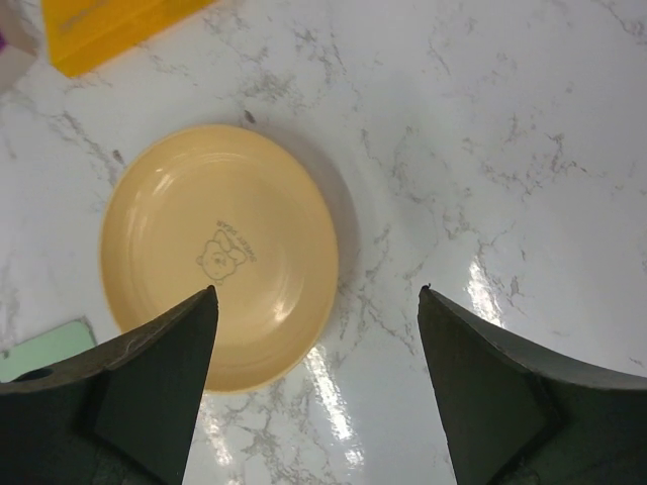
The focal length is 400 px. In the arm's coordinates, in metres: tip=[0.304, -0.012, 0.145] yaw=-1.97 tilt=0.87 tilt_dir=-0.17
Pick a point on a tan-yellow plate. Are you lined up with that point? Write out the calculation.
Tan-yellow plate: pixel (216, 207)
Spot straight below the gripper: (370, 266)
Gap right in the picture ≈ -0.119 m
Gap up in the picture ≈ 0.046 m
Picture right, in the arm's axes = (cos(yaw), sin(yaw)) = (cos(-1.97), sin(-1.97)) = (-0.389, -0.921)
Picture up, in the arm's axes = (-sin(yaw), cos(yaw)) = (0.921, -0.389)
Move = gap right × picture right + gap up × picture up = -0.119 × (-0.389, -0.921) + 0.046 × (0.921, -0.389) = (0.089, 0.092) m
Goal = tip + move = (0.304, -0.012) + (0.089, 0.092) = (0.393, 0.080) m
Distance to move = √(0.089² + 0.092²) = 0.128 m
Lined up (within 0.02 m)? 0.128 ≥ 0.02, so no
